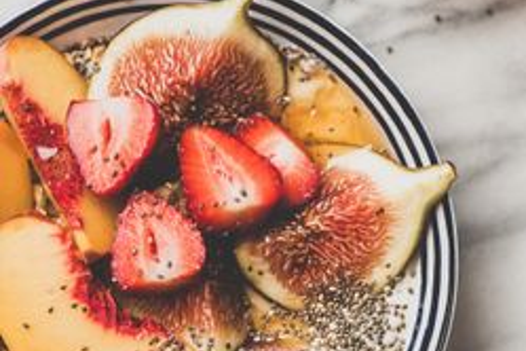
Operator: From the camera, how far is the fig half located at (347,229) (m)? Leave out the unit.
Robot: 0.529
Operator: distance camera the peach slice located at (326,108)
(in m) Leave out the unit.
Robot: 0.531
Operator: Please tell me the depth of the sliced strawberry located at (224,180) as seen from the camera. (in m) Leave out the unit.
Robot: 0.513
